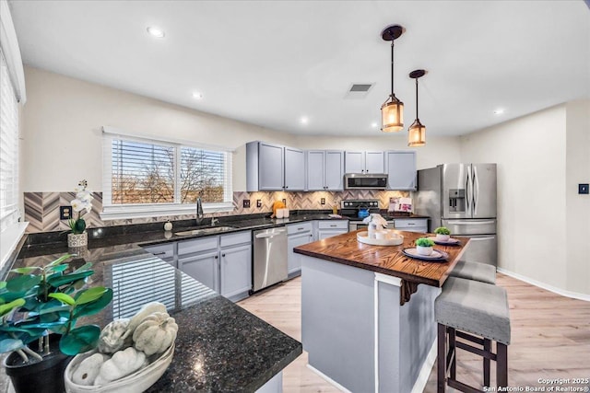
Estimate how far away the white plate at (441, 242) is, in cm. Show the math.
Opposite edges: (429, 238), (460, 240)
Real size: about 25.7 cm
Size in the image = sqrt((460 - 429)^2 + (240 - 238)^2) = 31 px
Focal length: about 240 px
Depth = focal length * real size / size in the image = 240 * 25.7 / 31 = 199.0 cm
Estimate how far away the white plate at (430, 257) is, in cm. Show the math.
Opposite edges: (402, 252), (448, 256)
Real size: about 30.8 cm
Size in the image = sqrt((448 - 402)^2 + (256 - 252)^2) = 46 px
Depth = focal length * real size / size in the image = 240 * 30.8 / 46 = 160.7 cm
